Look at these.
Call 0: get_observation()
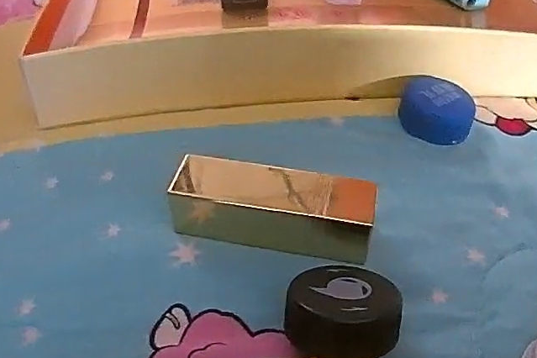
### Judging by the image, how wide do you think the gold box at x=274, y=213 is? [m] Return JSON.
{"result_m": 0.024}

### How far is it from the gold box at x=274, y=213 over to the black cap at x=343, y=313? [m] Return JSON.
{"result_m": 0.039}

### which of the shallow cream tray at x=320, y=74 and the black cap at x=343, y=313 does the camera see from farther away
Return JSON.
{"result": "shallow cream tray"}

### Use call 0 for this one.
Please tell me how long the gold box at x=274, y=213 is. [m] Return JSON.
{"result_m": 0.060}

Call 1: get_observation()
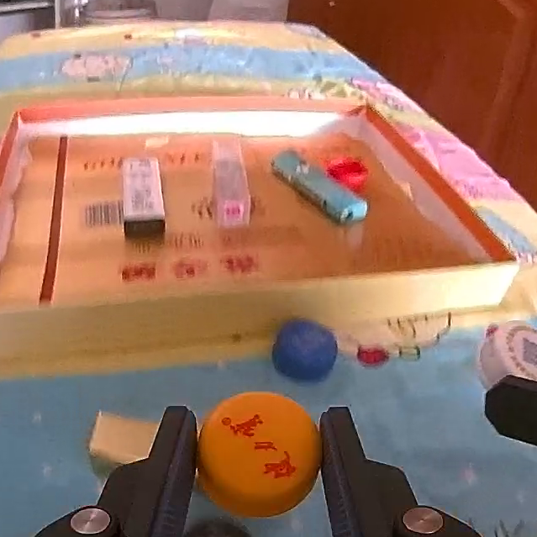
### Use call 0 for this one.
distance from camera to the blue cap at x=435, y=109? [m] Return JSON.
{"result_m": 0.189}

